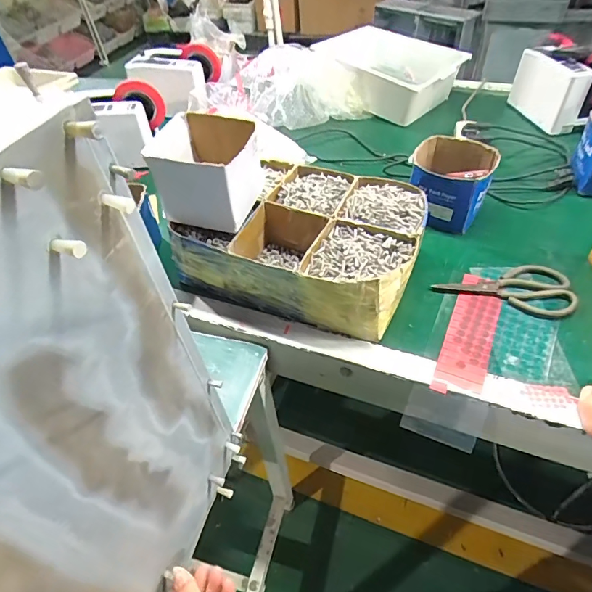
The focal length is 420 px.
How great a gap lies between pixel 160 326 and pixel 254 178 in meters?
0.373

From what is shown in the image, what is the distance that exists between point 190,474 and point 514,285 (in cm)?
57.4

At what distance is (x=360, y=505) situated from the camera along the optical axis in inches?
45.80

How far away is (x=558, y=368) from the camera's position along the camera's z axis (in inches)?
23.45

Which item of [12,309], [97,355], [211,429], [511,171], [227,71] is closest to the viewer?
[12,309]

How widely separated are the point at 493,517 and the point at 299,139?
1045 millimetres

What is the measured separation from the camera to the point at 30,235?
208 millimetres

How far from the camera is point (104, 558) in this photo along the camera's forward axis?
1.056 feet

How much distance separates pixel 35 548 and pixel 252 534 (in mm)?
1033

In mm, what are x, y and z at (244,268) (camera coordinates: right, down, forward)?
(-77, -41, 631)

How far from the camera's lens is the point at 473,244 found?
2.546ft

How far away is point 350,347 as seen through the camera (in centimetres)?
63.5

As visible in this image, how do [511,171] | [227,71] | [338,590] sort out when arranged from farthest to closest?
[227,71] → [338,590] → [511,171]

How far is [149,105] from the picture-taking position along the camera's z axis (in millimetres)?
1009

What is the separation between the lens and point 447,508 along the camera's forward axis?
1049 mm

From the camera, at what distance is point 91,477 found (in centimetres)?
28.9

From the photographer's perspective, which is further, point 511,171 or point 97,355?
point 511,171

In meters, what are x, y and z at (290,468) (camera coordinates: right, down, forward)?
(-0.015, 0.488, 1.197)

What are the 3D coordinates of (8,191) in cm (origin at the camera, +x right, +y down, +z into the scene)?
(-13.0, -4.7, 19.1)

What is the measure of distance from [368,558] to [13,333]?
3.820 feet

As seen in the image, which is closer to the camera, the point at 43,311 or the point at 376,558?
the point at 43,311

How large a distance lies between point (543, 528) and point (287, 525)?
620 millimetres
